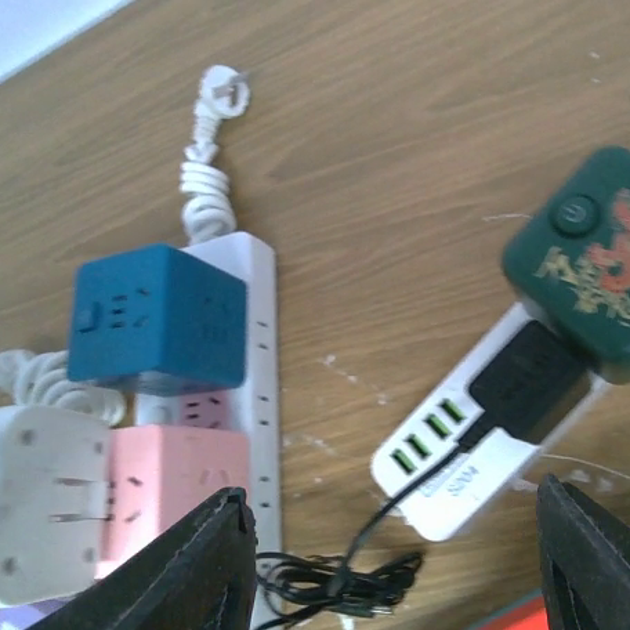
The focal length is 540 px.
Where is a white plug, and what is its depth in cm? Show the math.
Pixel: (35, 462)
Opposite edges: (26, 602), (36, 406)
Span in pixels = √((36 - 26)² + (602 - 406)²) = 196 px
Actual span ≈ 6.6 cm
Depth = focal length · actual span / span in pixels = 540 · 6.6 / 196 = 18.2 cm
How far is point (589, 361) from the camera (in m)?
0.175
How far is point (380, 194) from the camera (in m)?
0.312
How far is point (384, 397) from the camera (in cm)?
28.2
